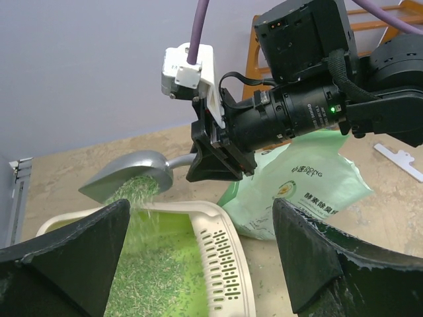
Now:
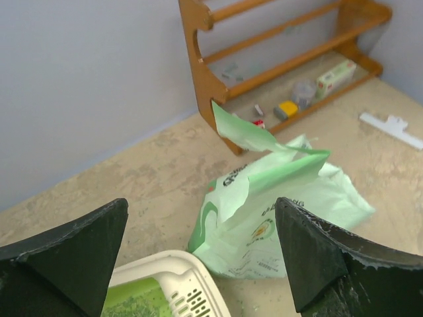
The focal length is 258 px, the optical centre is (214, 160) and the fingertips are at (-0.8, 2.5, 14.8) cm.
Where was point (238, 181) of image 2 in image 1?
[274, 151]
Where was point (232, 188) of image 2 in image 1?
[269, 155]
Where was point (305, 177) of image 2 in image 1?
[328, 150]
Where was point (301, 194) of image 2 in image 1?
[321, 166]
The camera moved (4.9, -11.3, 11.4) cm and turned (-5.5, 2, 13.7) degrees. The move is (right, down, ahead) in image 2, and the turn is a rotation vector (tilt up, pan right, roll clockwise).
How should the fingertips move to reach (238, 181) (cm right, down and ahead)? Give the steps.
In image 1: (274, 151)
Lens distortion: small
Corrected for the turn = (274, 151) rotated by (5.5, -2, -13.7) degrees = (258, 113)
Disparity in y = 113 - 181 = -68 px
Pixels from centre = 113 - 160 = -47 px
Depth = (focal length * move down - pixels from centre * move ahead) / disparity = (258 * (-11.3) - (-47) * 11.4) / (-68) = (-2915.4 - (-535.8)) / (-68) = -2379.6 / (-68) = 35.0 cm
Right of the camera = (x - centre x) * depth / focal length = (238 - 214) * 35.0 / 258 = 3.3 cm
Down from the camera = (y - centre y) * depth / focal length = (181 - 160) * 35.0 / 258 = 2.8 cm
Offset = (right, down, depth) - fingertips = (3.3, 2.8, 35.0) - (-0.8, 2.5, 14.8) = (4.1, 0.3, 20.2) cm
Between the fingers? no
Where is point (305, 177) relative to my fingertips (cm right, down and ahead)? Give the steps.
In image 1: (328, 150)
Lens distortion: small
Corrected for the turn = (328, 150) rotated by (5.5, -2, -13.7) degrees = (310, 100)
Disparity in y = 100 - 177 = -77 px
Pixels from centre = 100 - 160 = -60 px
Depth = (focal length * move down - pixels from centre * move ahead) / disparity = (258 * (-11.3) - (-60) * 11.4) / (-77) = (-2915.4 - (-684)) / (-77) = -2231.4 / (-77) = 29.0 cm
Right of the camera = (x - centre x) * depth / focal length = (305 - 214) * 29.0 / 258 = 10.2 cm
Down from the camera = (y - centre y) * depth / focal length = (177 - 160) * 29.0 / 258 = 1.9 cm
Offset = (right, down, depth) - fingertips = (10.2, 1.9, 29.0) - (-0.8, 2.5, 14.8) = (11.0, -0.6, 14.2) cm
Between the fingers? no
